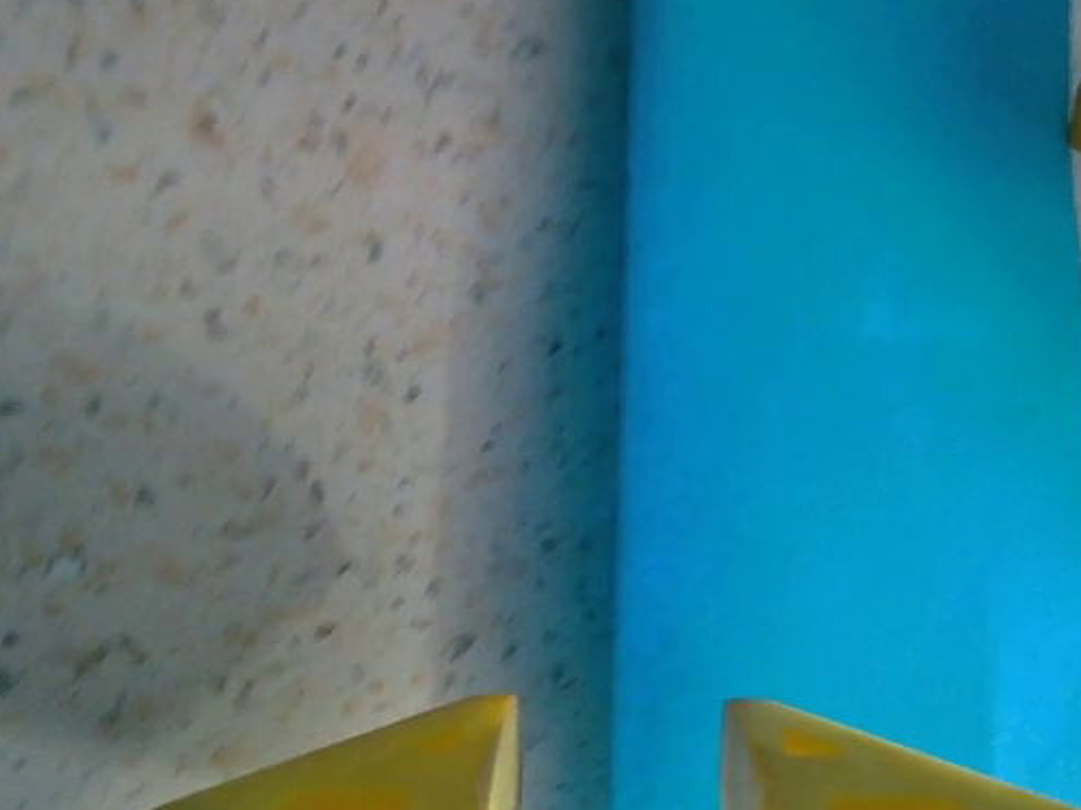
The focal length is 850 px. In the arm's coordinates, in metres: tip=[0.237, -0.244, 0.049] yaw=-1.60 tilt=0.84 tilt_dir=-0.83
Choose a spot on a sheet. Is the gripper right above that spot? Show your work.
Sheet: at (848, 458)
Going straight down, the gripper lands at: (455, 681)
Offset right in the image ~ 0.059 m
Offset up in the image ~ 0.034 m
Image right, in the arm's axes = (cos(yaw), sin(yaw)) = (cos(-1.60), sin(-1.60)) = (-0.029, -1.000)
Image up, in the arm's axes = (-sin(yaw), cos(yaw)) = (1.000, -0.029)
Move = offset right * image right + offset up * image up = 0.059 * (-0.029, -1.000) + 0.034 * (1.000, -0.029) = (0.032, -0.060) m
New position = tip + move = (0.237, -0.244) + (0.032, -0.060) = (0.269, -0.304) m
Distance to move = sqrt(0.032**2 + (-0.060)**2) = 0.068 m
Lined up (within 0.02 m)? 0.068 >= 0.02, so no
